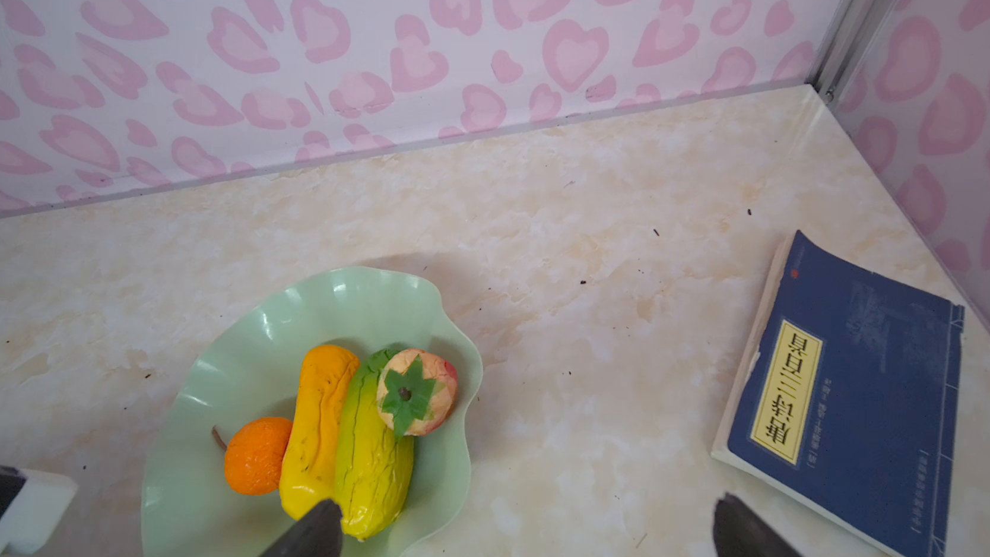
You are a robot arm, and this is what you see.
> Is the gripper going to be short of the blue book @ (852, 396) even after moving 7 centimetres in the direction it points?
Yep
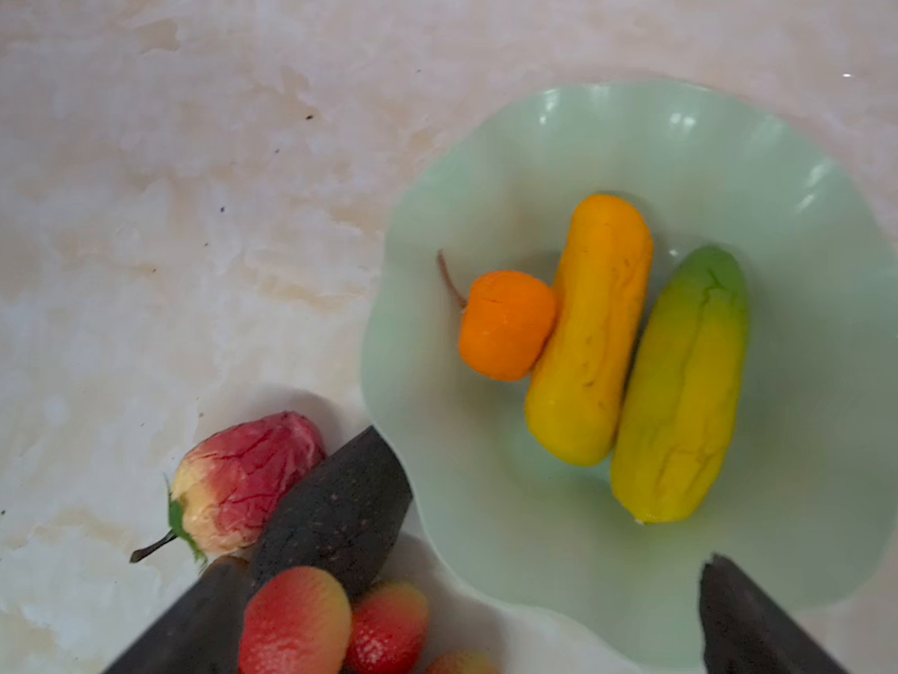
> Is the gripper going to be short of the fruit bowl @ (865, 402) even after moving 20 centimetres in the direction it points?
Nope
